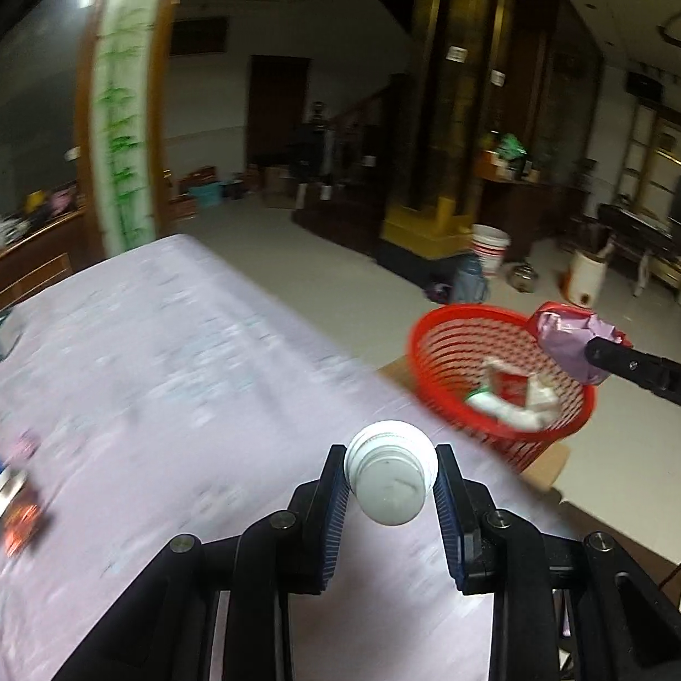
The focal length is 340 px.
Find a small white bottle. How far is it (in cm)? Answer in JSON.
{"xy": [391, 480], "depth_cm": 9.8}
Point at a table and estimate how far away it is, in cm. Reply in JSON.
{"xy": [173, 358], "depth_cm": 31.8}
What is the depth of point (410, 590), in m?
0.18
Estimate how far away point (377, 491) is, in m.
0.10
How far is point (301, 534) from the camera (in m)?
0.07
